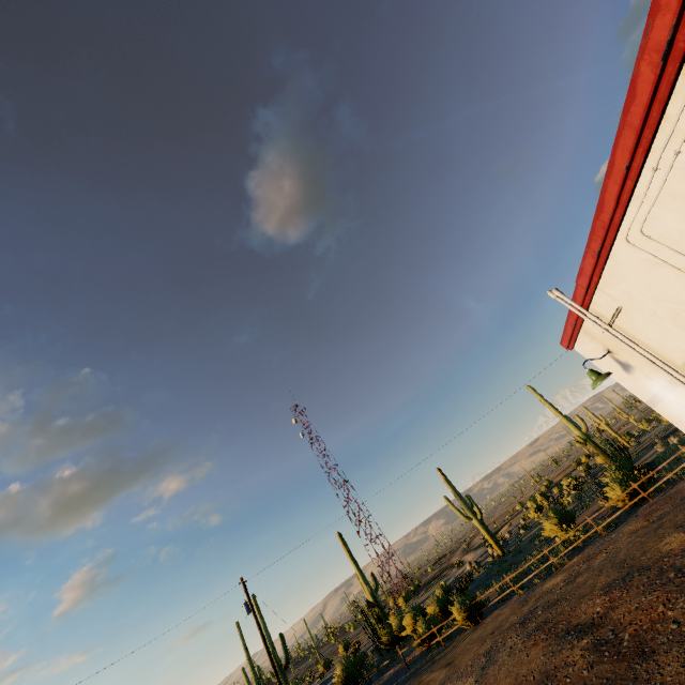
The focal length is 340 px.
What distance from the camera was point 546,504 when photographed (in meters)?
50.4

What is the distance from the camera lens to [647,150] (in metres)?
2.84

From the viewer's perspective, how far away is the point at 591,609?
31.6ft

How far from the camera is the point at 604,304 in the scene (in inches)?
205

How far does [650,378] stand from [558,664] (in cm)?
773

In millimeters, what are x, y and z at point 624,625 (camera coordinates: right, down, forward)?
(6510, 6535, 7906)

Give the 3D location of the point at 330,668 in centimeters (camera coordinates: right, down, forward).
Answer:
(-183, 4838, 5084)

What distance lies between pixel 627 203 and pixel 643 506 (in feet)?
61.6

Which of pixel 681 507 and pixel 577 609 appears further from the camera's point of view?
pixel 681 507

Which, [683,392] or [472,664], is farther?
[472,664]

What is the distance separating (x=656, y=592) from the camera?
26.7 feet

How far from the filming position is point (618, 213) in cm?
358

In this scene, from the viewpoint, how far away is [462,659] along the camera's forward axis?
46.4 ft

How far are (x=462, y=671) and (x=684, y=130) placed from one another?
17.2 meters

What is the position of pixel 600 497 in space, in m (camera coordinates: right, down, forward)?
(16.56, 9.91, 21.94)

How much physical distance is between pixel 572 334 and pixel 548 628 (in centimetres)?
990

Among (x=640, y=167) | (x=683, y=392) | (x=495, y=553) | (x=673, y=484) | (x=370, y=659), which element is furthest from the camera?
(x=495, y=553)

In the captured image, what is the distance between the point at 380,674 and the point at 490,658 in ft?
50.0

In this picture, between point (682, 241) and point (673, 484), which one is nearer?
point (682, 241)

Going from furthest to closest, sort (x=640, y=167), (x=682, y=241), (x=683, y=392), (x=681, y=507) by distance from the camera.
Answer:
(x=681, y=507), (x=683, y=392), (x=682, y=241), (x=640, y=167)

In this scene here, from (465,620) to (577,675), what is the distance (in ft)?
40.3

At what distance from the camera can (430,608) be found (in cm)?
2403

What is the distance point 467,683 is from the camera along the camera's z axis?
36.8 ft
